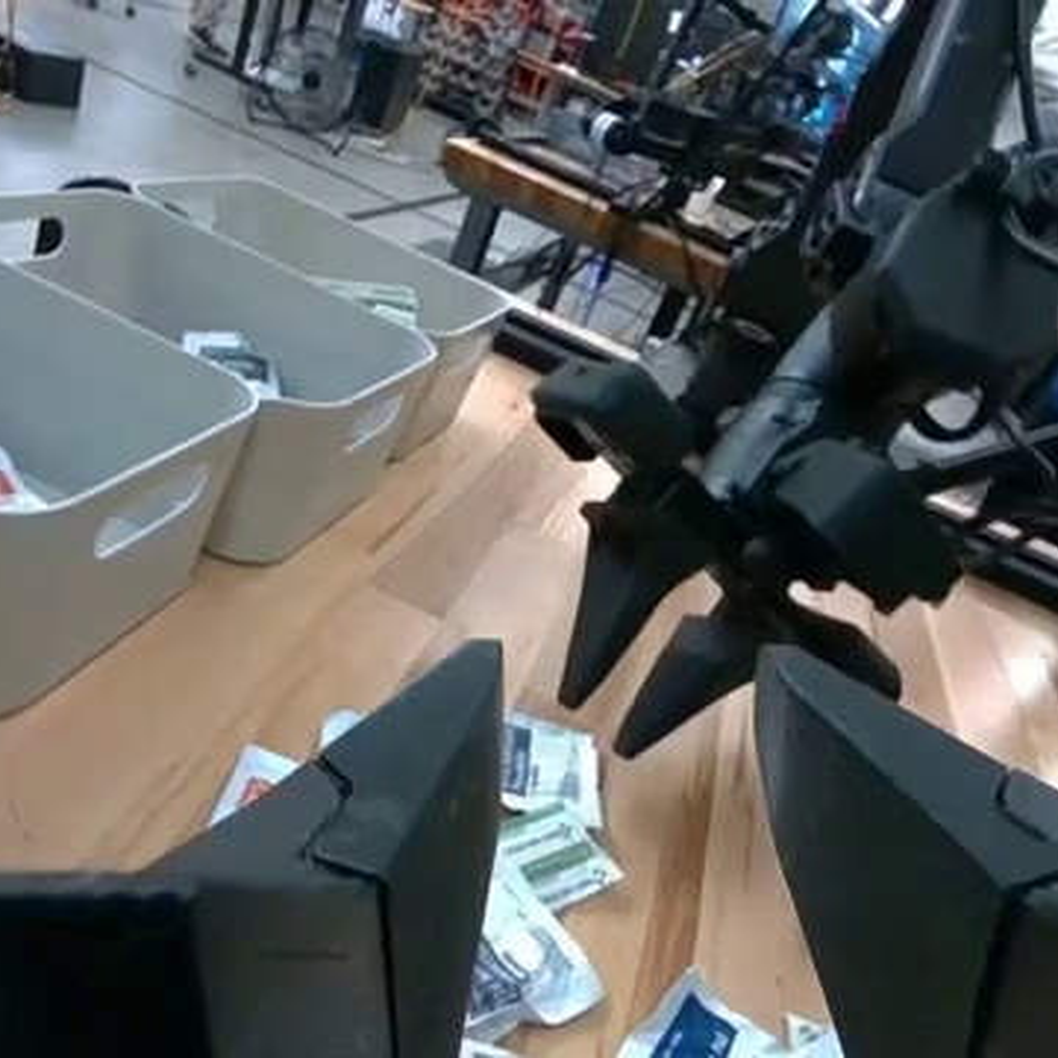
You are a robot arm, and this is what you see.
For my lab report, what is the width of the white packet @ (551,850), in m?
Close to 0.036 m.
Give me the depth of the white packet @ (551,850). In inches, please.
Looks like 12.8 in.
